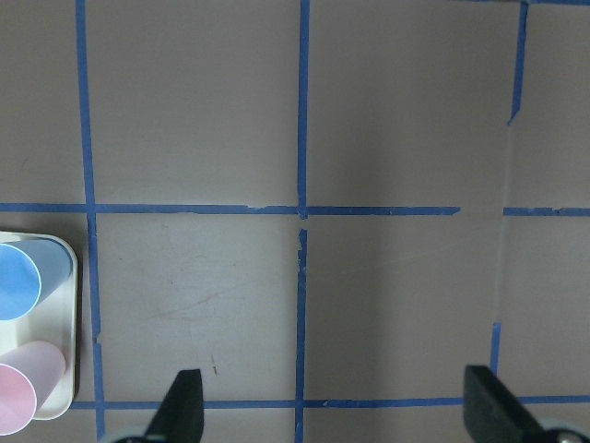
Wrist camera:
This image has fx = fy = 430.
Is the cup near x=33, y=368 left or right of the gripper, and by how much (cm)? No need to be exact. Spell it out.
twenty-nine centimetres to the left
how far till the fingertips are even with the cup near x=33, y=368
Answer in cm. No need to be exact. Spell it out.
twenty-six centimetres
